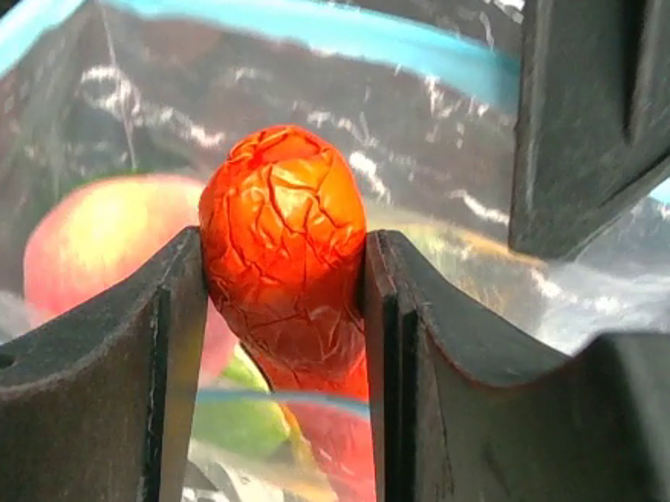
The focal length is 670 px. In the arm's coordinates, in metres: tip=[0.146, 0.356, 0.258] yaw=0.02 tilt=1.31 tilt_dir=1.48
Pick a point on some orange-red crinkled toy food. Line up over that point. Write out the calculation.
Orange-red crinkled toy food: at (283, 224)
Where the gripper would land: (288, 239)
Error right in the image ≈ -0.008 m
Error up in the image ≈ -0.003 m
Image right, in the arm's axes = (cos(yaw), sin(yaw)) = (cos(0.02), sin(0.02)) = (1.000, 0.020)
Image up, in the arm's axes = (-sin(yaw), cos(yaw)) = (-0.020, 1.000)
Move = error right × image right + error up × image up = -0.008 × (1.000, 0.020) + (-0.003) × (-0.020, 1.000) = (-0.008, -0.003) m
Goal = tip + move = (0.146, 0.356) + (-0.008, -0.003) = (0.138, 0.353) m
Distance to move = √((-0.008)² + (-0.003)²) = 0.009 m
Already lined up (within 0.02 m)? 0.009 < 0.02, so yes
